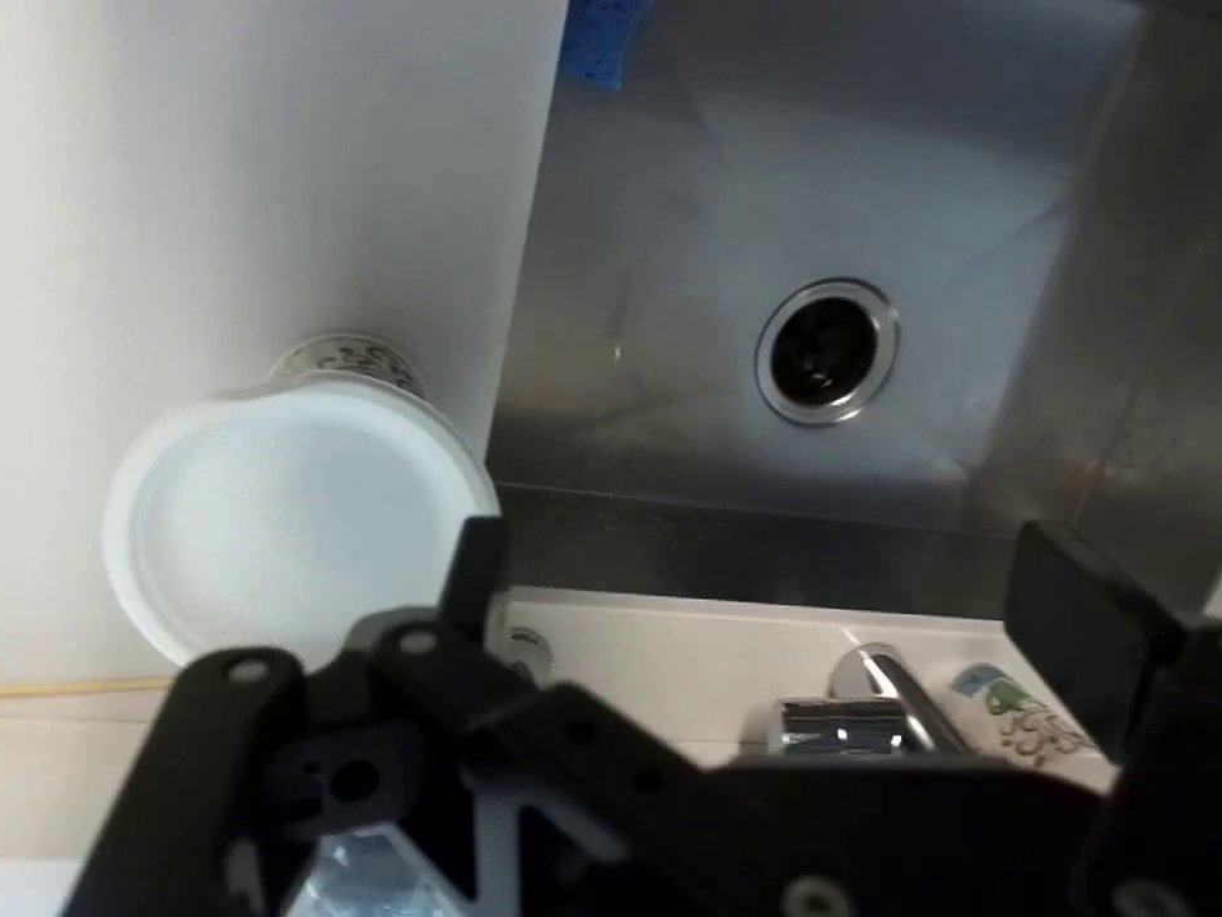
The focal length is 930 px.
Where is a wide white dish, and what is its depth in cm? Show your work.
Location: (295, 510)
Endpoints: (104, 568), (490, 487)
Span in pixels = sqrt((490 - 104)^2 + (568 - 487)^2) = 394 px
True span ≈ 15.2 cm
Distance = focal length * true span / span in pixels = 930 * 15.2 / 394 = 35.9 cm
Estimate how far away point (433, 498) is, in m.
0.376
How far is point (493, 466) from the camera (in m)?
0.715
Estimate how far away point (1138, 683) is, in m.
0.125
